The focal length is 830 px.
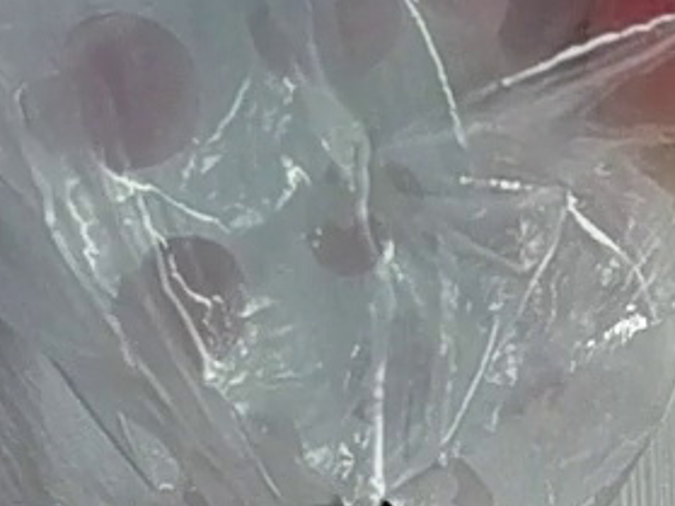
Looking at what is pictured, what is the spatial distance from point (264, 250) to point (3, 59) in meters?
0.058

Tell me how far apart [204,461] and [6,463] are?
0.038 m

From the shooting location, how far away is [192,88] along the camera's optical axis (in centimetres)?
13.1

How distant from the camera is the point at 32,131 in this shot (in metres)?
0.117

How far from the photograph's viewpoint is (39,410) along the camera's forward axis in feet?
0.436

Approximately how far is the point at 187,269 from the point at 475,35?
0.076 metres

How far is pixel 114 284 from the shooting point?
0.132 m

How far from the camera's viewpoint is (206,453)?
0.498ft

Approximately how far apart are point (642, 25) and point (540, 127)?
3.1cm

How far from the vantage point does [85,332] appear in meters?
0.132

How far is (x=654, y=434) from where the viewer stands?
0.286 meters

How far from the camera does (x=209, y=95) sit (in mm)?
133

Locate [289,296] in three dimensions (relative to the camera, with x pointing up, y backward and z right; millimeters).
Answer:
(-8, -153, -9)

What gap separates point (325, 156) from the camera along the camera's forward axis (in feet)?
0.492

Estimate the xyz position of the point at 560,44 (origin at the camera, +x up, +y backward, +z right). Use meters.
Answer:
(0.046, -0.178, 0.051)

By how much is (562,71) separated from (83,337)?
0.114 metres

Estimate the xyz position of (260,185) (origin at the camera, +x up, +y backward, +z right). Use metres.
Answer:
(0.012, -0.144, -0.014)

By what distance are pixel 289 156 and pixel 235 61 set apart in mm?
20
